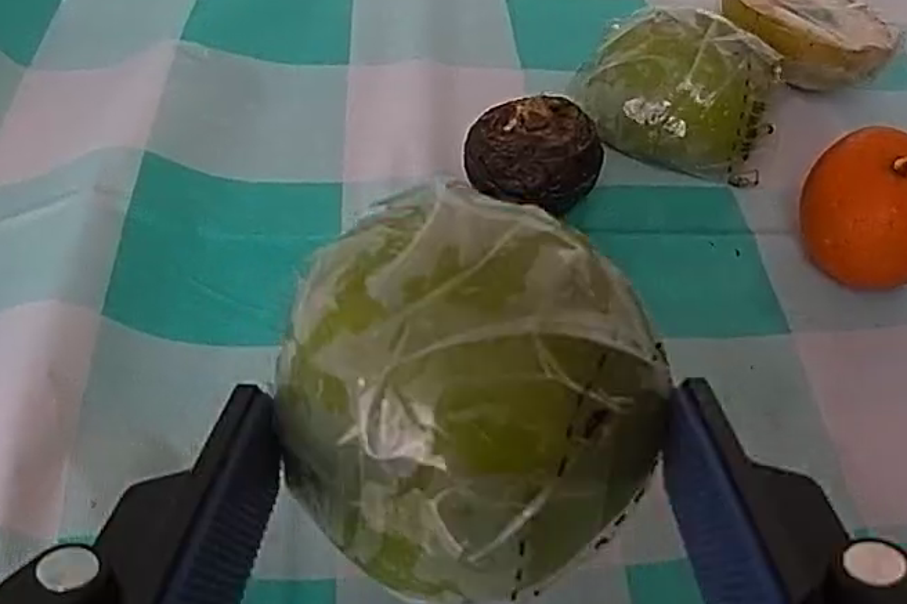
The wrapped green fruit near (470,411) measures 5.3cm across.
